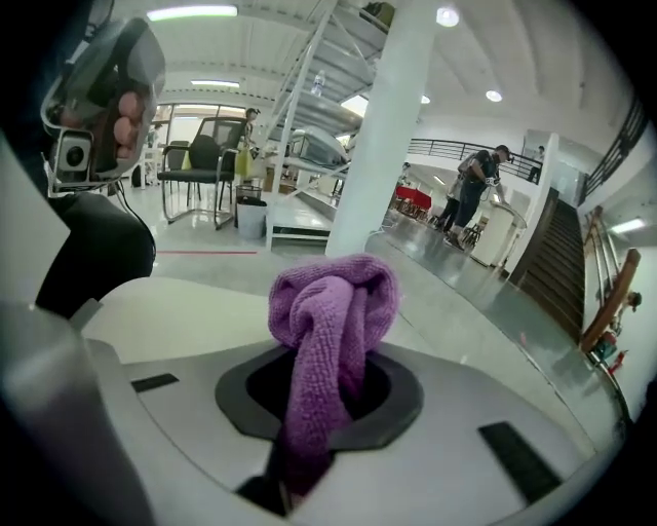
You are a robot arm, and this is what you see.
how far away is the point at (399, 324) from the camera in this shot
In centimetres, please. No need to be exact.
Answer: 74 cm
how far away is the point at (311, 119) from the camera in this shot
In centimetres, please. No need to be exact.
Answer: 105 cm
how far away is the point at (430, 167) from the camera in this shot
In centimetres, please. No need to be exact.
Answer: 562 cm
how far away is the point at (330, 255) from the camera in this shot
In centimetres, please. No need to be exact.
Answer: 116 cm
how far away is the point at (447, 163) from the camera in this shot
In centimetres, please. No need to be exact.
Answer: 480 cm
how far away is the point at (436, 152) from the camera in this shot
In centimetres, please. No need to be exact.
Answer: 513 cm
